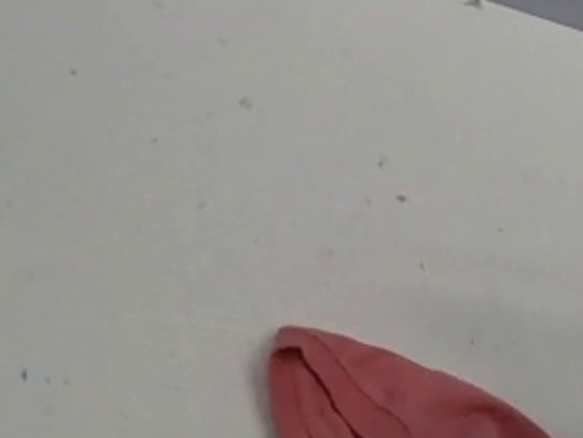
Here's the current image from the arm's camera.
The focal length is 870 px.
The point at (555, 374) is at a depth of 49.8 cm.
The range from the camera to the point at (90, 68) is 49.9 cm.
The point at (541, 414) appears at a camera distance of 47.7 cm.
